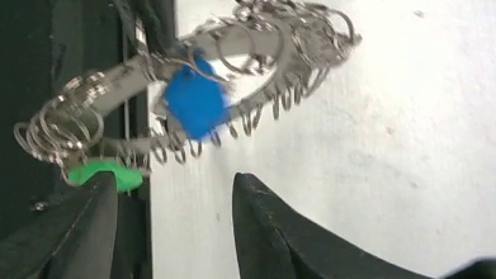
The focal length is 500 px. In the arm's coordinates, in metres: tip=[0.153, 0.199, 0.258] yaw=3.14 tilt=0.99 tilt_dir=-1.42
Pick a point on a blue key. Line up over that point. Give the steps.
Blue key: at (195, 99)
Going straight down, the gripper lands at: (251, 176)
Error right in the image ≈ 0.004 m
Error up in the image ≈ 0.027 m
Image right, in the arm's axes = (cos(yaw), sin(yaw)) = (cos(3.14), sin(3.14)) = (-1.000, 0.002)
Image up, in the arm's axes = (-sin(yaw), cos(yaw)) = (-0.002, -1.000)
Move = error right · image right + error up · image up = 0.004 · (-1.000, 0.002) + 0.027 · (-0.002, -1.000) = (-0.004, -0.027) m
Target = tip + move = (0.153, 0.199) + (-0.004, -0.027) = (0.149, 0.172) m
Distance to move = √((-0.004)² + (-0.027)²) = 0.027 m
Lined up to begin with (within 0.02 m)? 0.027 ≥ 0.02, so no
